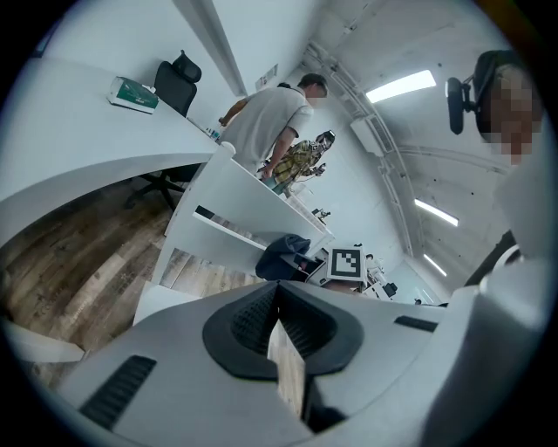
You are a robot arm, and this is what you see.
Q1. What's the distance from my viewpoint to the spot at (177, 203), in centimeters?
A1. 107.1 centimeters.

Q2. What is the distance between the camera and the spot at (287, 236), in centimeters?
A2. 30.2 centimeters.

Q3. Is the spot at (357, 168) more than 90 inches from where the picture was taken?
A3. Yes.

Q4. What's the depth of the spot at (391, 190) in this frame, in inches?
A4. 113.5 inches.

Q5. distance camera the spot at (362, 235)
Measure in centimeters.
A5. 388.9 centimeters.

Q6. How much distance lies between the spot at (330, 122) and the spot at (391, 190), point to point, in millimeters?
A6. 2416 millimeters.

